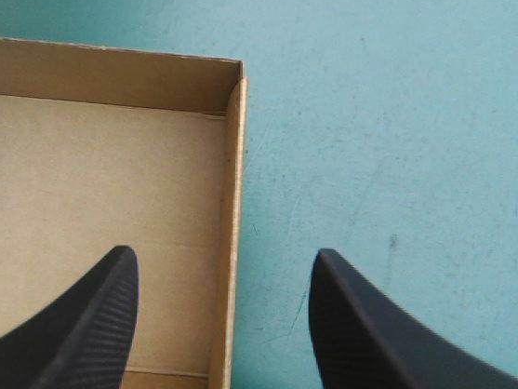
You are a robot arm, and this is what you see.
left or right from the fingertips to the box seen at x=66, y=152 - Left
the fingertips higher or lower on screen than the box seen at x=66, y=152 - Lower
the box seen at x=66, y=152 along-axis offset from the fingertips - 7 inches
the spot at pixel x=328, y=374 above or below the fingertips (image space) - Below
